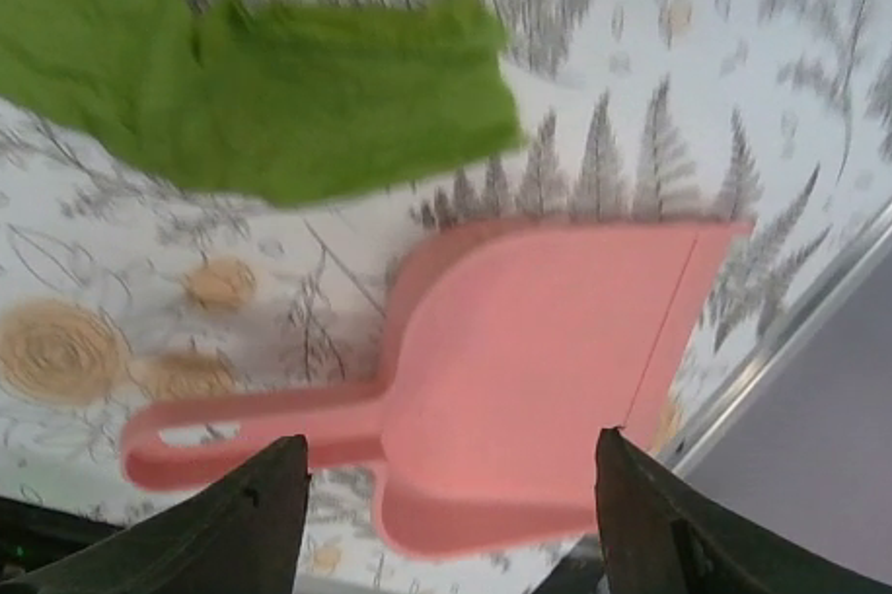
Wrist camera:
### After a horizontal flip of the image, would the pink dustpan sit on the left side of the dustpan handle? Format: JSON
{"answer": "yes"}

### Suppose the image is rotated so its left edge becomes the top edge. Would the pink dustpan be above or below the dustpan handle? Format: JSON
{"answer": "below"}

